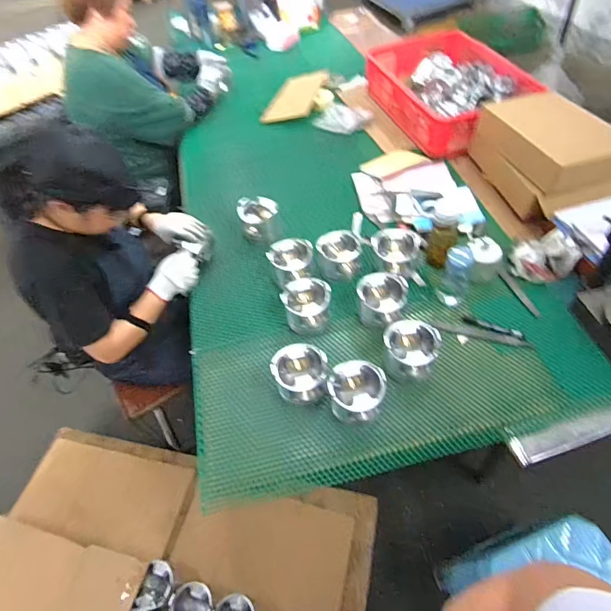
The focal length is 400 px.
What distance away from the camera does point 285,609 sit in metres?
1.176

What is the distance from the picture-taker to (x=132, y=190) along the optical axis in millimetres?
948

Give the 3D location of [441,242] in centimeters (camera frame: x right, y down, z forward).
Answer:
(36.2, -16.9, 106.4)

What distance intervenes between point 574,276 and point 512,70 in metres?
1.034

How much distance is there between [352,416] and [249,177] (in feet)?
3.477

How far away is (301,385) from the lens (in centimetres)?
84.9

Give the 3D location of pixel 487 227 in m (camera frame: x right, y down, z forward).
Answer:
(0.541, -0.232, 1.188)

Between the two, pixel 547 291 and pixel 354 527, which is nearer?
pixel 547 291

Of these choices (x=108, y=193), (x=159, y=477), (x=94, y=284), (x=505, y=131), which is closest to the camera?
(x=108, y=193)

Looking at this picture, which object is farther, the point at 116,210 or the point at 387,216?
the point at 387,216

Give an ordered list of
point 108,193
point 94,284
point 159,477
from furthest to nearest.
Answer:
point 159,477 → point 94,284 → point 108,193

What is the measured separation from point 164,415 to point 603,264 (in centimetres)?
158.2

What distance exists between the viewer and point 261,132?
1.753 m

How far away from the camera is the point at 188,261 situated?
1078mm

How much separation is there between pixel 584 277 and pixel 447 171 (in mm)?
545

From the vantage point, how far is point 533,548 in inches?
35.59

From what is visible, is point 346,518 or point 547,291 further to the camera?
point 346,518

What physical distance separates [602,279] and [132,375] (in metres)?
1.355

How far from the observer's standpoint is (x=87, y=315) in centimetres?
106.3

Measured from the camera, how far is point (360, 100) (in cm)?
185.5

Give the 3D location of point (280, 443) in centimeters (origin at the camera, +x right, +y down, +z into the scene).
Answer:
(-8.0, 44.9, 130.7)

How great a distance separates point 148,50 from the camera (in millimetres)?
1876

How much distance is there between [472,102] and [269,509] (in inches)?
63.54
